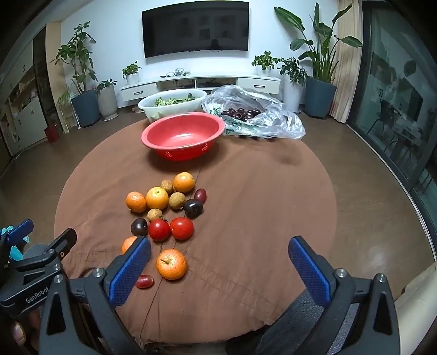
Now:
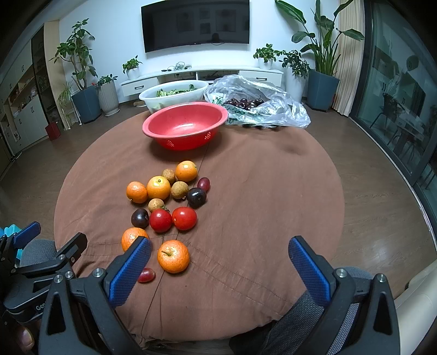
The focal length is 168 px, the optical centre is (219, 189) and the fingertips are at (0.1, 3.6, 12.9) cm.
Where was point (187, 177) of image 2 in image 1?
[184, 188]
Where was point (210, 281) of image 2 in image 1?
[206, 287]
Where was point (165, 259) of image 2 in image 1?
[163, 267]
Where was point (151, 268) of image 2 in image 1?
[150, 275]
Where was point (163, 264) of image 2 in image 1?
[161, 271]
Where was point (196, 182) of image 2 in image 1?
[193, 193]
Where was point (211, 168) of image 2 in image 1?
[208, 179]
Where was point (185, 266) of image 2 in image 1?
[182, 274]
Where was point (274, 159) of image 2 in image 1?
[269, 170]
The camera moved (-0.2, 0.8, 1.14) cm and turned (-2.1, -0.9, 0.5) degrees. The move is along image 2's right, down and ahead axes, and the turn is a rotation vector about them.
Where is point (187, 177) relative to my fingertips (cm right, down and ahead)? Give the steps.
In image 1: (184, 188)
Lens distortion: small
Without the rotation = (184, 188) rotated by (2.1, 0.9, -0.5) degrees = (187, 182)
Parallax in y = 182 - 177 = 5 px, too small to triangulate
Estimated depth ≈ 26.5 cm
Right of the camera = (x - centre x) * depth / focal length = (187 - 219) * 26.5 / 168 = -5.0 cm
Down from the camera = (y - centre y) * depth / focal length = (177 - 189) * 26.5 / 168 = -1.9 cm
From the fingertips = (right, down, depth) - fingertips = (-5.0, -1.9, 26.5) - (0.1, 3.6, 12.9) = (-5.1, -5.5, 13.6) cm
Is that point where the fingertips would close? no
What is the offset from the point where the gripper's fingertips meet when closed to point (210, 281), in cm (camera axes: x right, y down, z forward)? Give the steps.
In image 1: (206, 287)
Lens distortion: too large to triangulate
Estimated depth ≈ 17.5 cm
Right of the camera ≈ -1.0 cm
Down from the camera ≈ 10.7 cm
From the fingertips = (right, down, depth) - fingertips = (-1.0, 10.7, 17.5) - (0.1, 3.6, 12.9) = (-1.1, 7.1, 4.6) cm
Is that point where the fingertips would close? no
